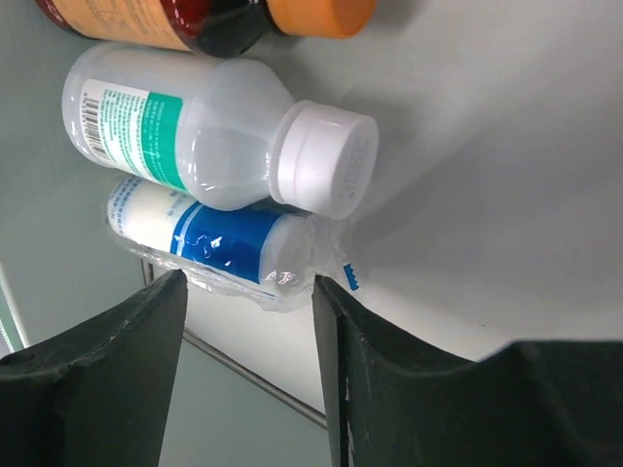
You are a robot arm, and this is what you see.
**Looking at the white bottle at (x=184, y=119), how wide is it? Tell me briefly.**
About 41 mm, judging by the image.

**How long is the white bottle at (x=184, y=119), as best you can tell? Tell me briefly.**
Roughly 103 mm.

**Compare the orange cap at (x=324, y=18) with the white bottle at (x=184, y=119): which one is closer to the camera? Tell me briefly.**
That would be the orange cap.

